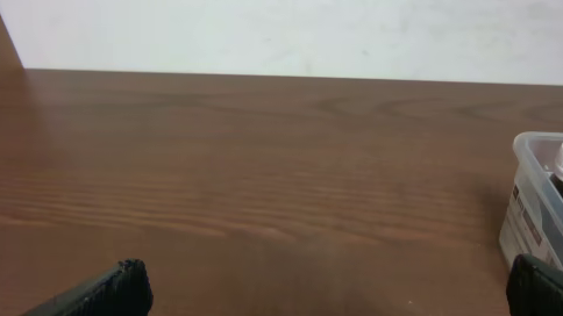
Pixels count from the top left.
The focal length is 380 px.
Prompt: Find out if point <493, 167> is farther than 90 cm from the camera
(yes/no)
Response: No

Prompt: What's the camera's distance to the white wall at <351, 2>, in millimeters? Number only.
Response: 531

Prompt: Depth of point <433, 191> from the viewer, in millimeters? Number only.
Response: 367

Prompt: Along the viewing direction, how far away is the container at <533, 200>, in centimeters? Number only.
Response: 24.2

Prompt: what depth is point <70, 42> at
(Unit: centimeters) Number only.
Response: 64.7

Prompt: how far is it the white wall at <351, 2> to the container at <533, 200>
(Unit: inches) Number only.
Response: 15.4

